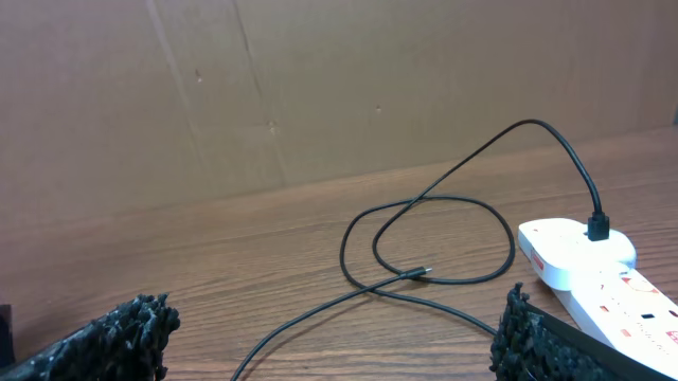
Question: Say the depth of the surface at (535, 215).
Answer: 42.1 centimeters.

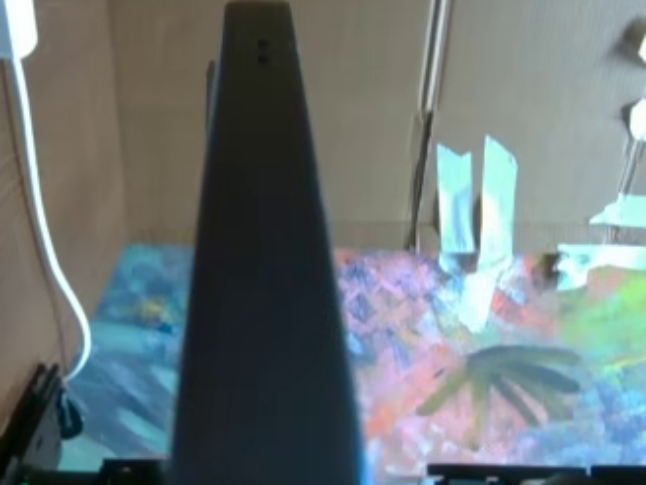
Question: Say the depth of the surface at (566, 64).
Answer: 92.9 centimeters.

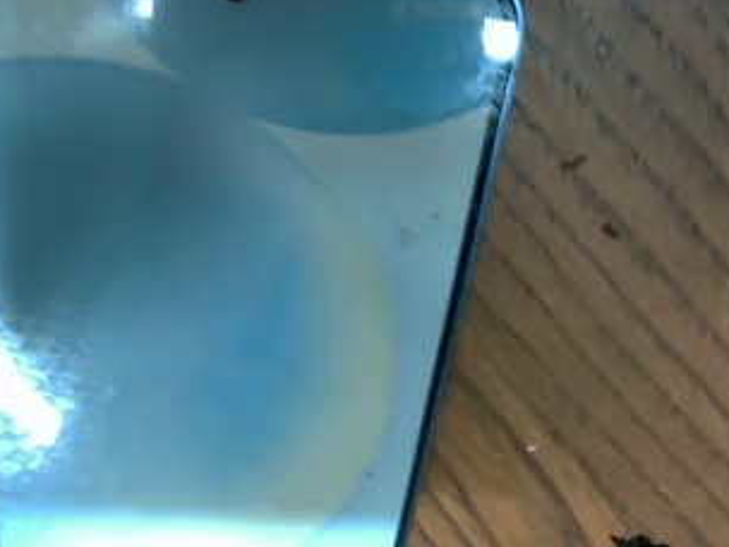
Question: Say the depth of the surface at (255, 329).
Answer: 12.0 centimeters.

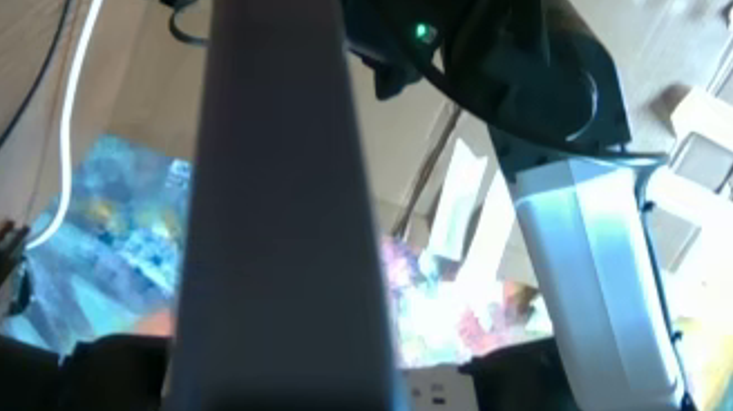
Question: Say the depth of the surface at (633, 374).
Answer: 40.0 centimeters.

